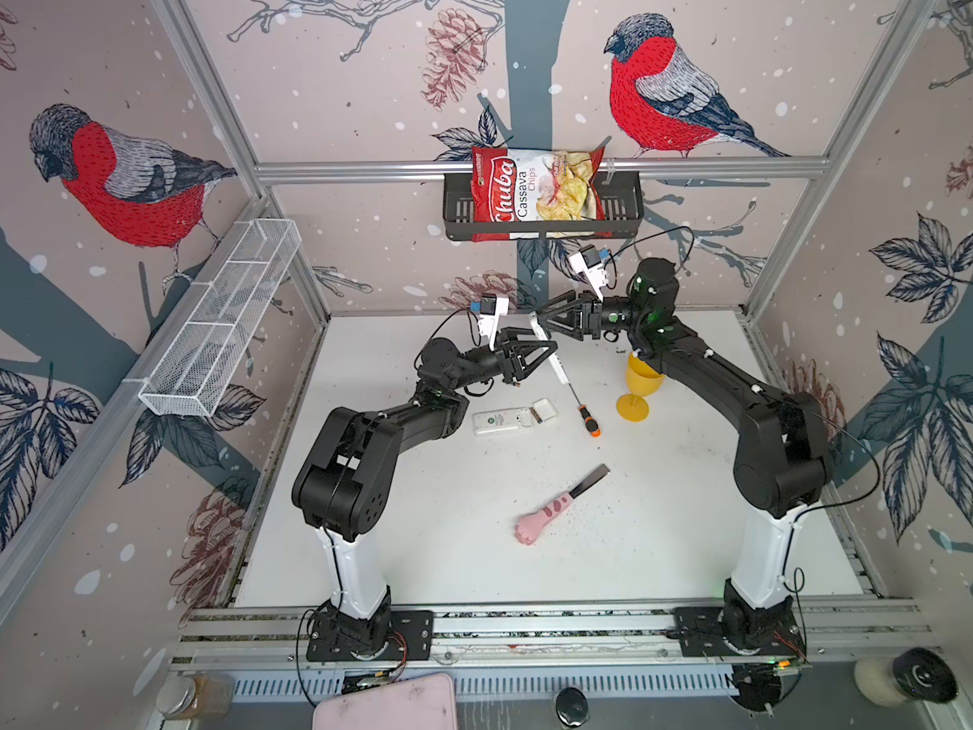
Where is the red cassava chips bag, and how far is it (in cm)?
(518, 194), 88.8 cm
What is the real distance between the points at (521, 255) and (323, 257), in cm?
49.9
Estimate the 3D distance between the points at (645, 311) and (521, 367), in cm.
21.6
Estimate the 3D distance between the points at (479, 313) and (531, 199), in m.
0.293
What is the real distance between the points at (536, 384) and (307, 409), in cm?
53.9
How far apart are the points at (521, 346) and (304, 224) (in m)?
0.677
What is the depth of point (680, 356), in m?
0.663
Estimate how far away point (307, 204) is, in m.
1.029
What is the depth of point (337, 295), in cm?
123.8
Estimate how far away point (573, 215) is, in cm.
89.3
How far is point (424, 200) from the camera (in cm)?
102.0
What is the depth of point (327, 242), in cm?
110.7
